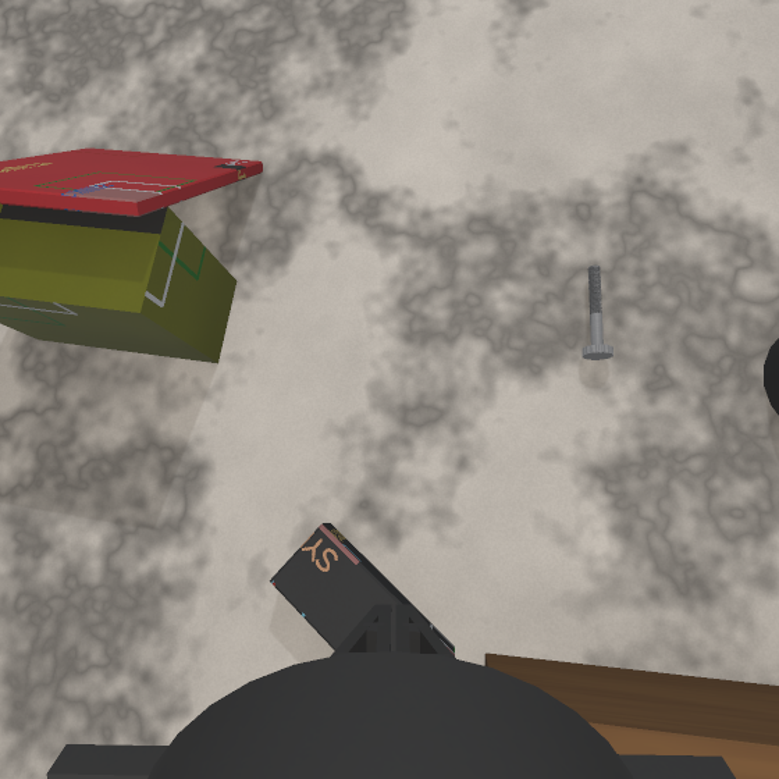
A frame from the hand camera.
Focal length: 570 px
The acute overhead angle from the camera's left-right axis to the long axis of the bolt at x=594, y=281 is 88 deg.
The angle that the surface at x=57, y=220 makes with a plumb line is 90 deg.
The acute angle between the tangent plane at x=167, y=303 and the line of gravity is 0 deg.
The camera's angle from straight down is 14 deg.
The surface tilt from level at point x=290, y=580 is 0 deg.
